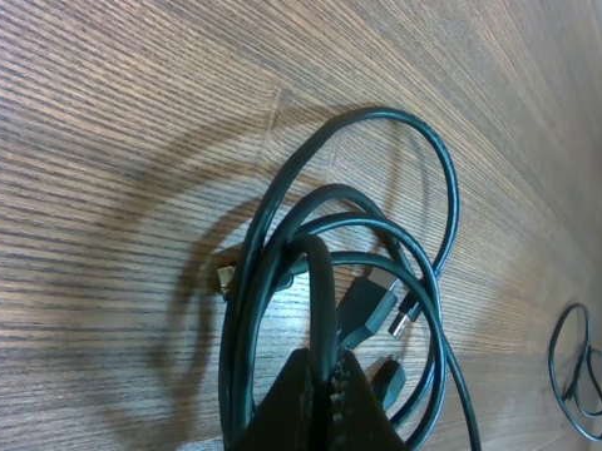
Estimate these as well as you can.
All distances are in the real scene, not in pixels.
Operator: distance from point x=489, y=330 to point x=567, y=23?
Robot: I'd say 11.7 in.
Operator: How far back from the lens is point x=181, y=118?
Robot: Approximately 5.1 in.
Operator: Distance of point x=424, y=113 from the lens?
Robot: 8.7 in, roughly.
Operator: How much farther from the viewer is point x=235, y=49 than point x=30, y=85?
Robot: That's about 1.4 in.
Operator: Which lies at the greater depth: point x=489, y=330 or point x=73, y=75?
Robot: Looks like point x=489, y=330.
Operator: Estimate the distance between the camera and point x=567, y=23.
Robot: It's roughly 14.5 in from the lens.
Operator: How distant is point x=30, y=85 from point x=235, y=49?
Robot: That's roughly 2.5 in.
